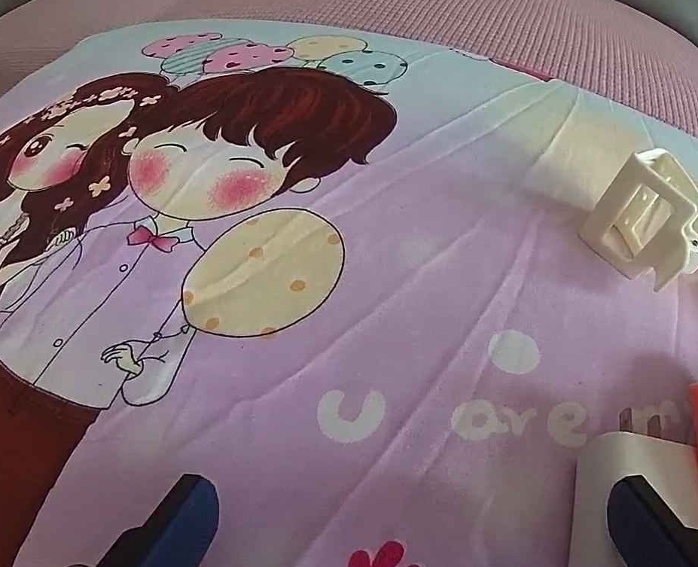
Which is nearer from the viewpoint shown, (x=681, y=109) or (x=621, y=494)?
(x=621, y=494)

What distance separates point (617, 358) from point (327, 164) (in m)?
0.153

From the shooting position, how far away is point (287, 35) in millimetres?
338

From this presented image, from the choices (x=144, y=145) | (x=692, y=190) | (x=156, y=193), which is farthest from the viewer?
(x=144, y=145)

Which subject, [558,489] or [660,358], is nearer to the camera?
[558,489]

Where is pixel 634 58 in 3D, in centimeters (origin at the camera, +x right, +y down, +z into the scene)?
(28.2, -24.9, 37.4)

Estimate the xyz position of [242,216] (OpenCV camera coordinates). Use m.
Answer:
(-0.046, -0.030, 0.197)

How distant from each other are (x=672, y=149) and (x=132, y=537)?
34.3cm

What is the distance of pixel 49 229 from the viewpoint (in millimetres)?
201

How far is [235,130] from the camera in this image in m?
0.234

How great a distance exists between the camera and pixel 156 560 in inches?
2.94

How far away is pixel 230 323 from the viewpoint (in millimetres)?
164

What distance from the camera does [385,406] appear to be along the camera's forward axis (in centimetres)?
14.2

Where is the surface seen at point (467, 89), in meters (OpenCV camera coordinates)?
(0.071, -0.126, 0.271)

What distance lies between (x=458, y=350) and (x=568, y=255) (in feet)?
0.234

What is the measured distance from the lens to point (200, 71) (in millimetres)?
287

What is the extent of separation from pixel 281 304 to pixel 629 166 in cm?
14.3

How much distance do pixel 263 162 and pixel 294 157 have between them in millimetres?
15

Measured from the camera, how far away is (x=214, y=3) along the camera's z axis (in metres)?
0.464

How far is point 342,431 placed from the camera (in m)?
0.137

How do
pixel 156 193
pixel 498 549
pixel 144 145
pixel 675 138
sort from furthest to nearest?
pixel 675 138, pixel 144 145, pixel 156 193, pixel 498 549

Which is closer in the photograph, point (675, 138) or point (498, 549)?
point (498, 549)

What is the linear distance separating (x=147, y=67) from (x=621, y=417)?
0.366m
